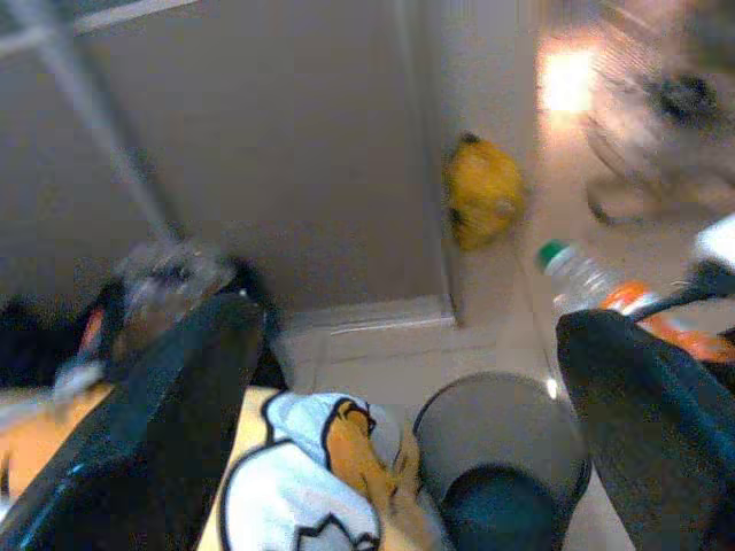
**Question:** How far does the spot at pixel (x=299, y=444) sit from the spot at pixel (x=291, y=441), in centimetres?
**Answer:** 0.6 centimetres

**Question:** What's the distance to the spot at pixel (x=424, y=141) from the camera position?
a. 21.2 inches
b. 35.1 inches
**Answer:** b

